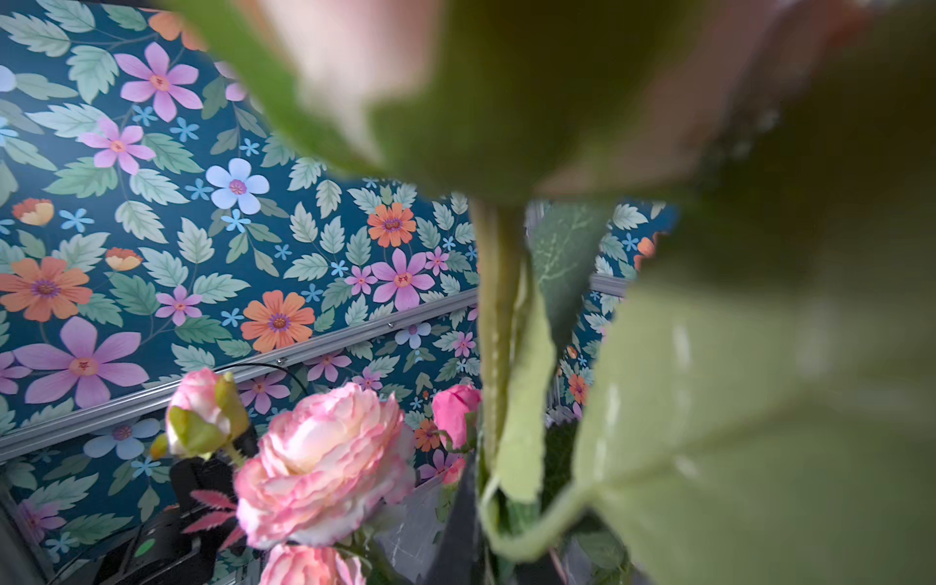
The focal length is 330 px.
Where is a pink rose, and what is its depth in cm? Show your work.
Location: (336, 447)
Opposite edges: (287, 412), (355, 529)
Size in pixels = √((355 - 287)² + (529 - 412)²) = 135 px
True size ≈ 5.5 cm
Depth = focal length × true size / size in pixels = 330 × 5.5 / 135 = 13.4 cm
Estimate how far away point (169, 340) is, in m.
0.554
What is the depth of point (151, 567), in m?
0.303
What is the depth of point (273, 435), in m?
0.139
